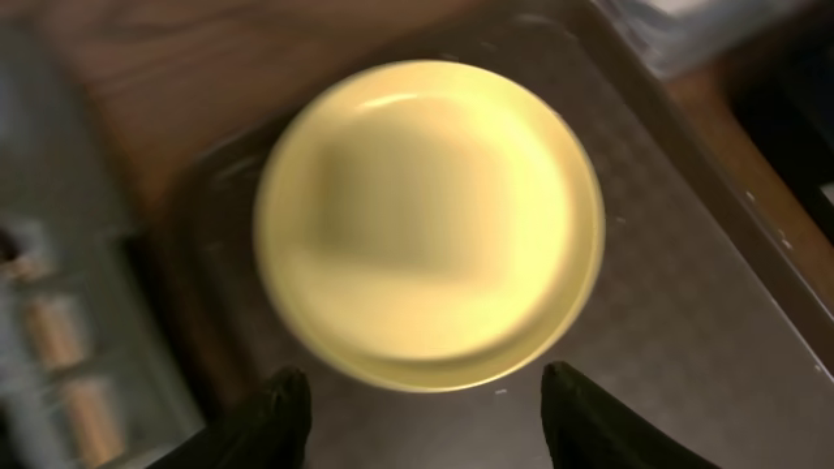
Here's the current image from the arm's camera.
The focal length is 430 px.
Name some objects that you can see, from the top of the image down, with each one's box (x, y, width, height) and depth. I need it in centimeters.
- dark brown tray: [172, 0, 662, 468]; 23.6 cm
- clear plastic container: [594, 0, 222, 78]; 26.7 cm
- black plastic object: [0, 23, 202, 446]; 23.4 cm
- black plastic object: [734, 34, 100, 210]; 23.3 cm
- yellow plate: [254, 61, 351, 331]; 24.7 cm

